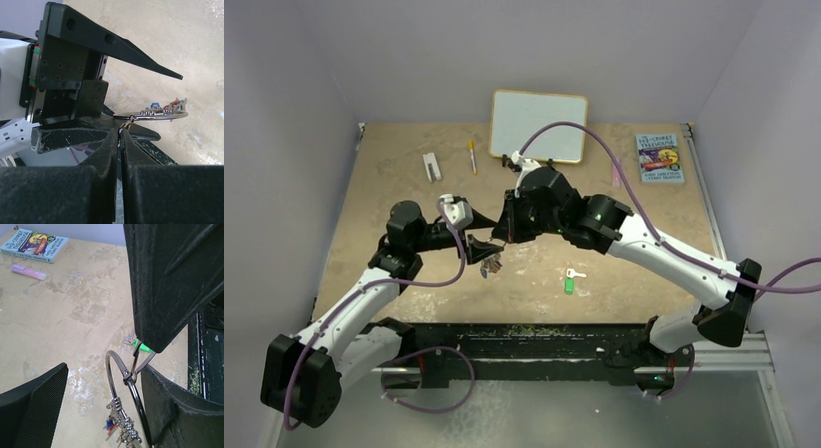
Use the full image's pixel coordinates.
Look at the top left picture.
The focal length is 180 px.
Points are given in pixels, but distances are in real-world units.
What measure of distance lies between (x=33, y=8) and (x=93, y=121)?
52.5 cm

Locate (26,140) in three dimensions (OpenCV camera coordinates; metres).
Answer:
(-0.179, 0.060, 0.390)

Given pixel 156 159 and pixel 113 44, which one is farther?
pixel 156 159

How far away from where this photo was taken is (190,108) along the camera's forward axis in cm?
36.9

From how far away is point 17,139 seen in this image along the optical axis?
384 millimetres

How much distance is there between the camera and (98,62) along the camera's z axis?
0.199 m

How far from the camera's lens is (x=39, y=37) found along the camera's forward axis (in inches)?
5.22

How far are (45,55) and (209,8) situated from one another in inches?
13.54

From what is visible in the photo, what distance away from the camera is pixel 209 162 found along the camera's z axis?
0.355 m

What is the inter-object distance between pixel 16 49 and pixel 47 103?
0.053 m

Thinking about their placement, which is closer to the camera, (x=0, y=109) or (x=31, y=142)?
(x=0, y=109)

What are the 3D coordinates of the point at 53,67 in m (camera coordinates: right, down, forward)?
(-0.044, -0.034, 0.143)

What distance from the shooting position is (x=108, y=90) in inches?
19.19

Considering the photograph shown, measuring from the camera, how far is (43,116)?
0.164 meters

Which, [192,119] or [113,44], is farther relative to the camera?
[192,119]

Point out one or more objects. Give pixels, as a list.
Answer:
- keyring [156, 117]

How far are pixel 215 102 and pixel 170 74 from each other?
224mm

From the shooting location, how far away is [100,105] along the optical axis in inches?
8.58
